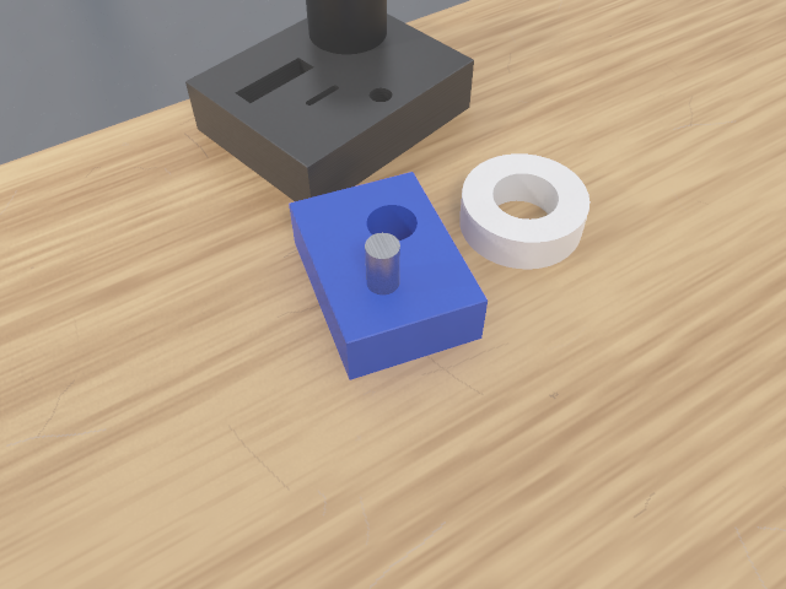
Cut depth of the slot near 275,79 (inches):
0.4 inches
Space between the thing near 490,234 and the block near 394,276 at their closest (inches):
0.7 inches
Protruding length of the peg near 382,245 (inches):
0.9 inches
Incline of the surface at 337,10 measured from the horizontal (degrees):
90 degrees
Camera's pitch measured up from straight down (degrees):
39 degrees
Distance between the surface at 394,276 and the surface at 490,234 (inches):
2.6 inches
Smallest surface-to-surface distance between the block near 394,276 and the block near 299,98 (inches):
0.6 inches
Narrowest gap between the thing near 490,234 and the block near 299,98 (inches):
1.9 inches
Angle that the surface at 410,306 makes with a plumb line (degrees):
90 degrees
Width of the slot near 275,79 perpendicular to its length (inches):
0.5 inches
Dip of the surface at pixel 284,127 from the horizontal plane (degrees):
0 degrees
